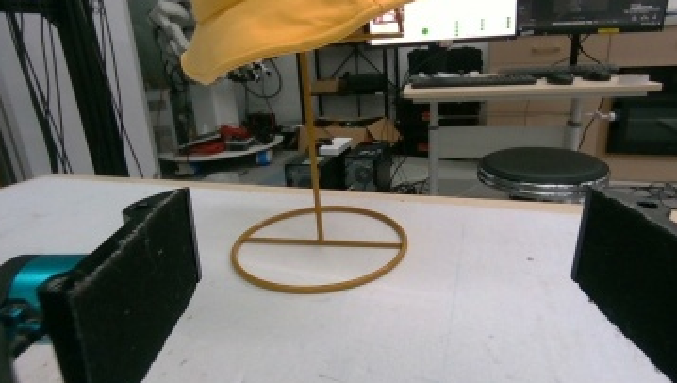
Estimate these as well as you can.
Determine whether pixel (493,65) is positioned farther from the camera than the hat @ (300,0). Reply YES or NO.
YES.
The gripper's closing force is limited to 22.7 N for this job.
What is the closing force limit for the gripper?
22.7 N
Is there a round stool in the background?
Yes, there is.
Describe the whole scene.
A yellow hat hangs on a thin metal stand with a ring-shaped base, set on a white table between two dark gripper jaws. Behind the table is a cluttered workspace with a desk, monitors, a keyboard and a round black stool. Cables and various pieces of equipment fill the rest of the background.
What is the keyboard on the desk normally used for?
Typing on a computer.
